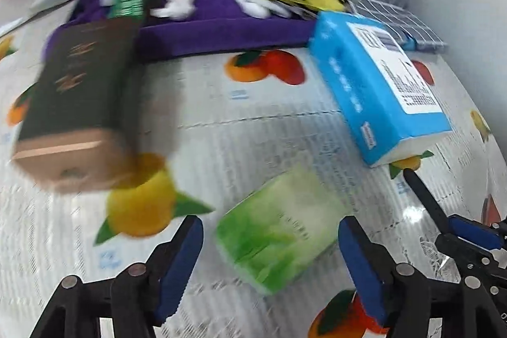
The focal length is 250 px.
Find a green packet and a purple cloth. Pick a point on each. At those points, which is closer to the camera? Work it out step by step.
Green packet: pixel (271, 237), depth ~ 14.4 cm
Purple cloth: pixel (219, 26), depth ~ 20.7 cm
Compare the depths: 14.4 < 20.7
Closer to the camera: green packet
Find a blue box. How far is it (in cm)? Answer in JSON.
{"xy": [395, 118], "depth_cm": 17.3}
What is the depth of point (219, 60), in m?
0.231
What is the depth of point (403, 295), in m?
0.061
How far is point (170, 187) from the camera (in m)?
0.166
